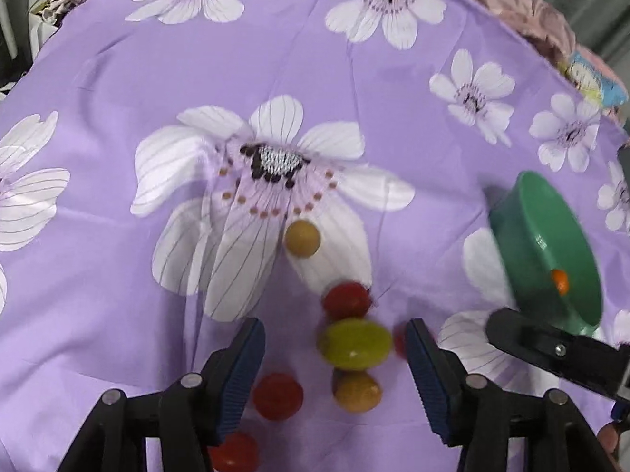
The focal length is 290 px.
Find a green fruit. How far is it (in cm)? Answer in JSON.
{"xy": [352, 343], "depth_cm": 16.2}
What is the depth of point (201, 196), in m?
0.175
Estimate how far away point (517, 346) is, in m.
0.104
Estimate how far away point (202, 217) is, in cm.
17.0
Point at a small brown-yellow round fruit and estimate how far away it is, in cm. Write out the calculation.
Position in the image: (302, 236)
Edges: (302, 219), (302, 258)
Size in the image = 258 − 219 = 39 px
Physical size ≈ 2.7 cm
Depth = focal length × physical size ÷ size in the image = 290 × 2.7 ÷ 39 = 20.1 cm
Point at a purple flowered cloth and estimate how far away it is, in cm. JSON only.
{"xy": [231, 91], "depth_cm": 25.9}
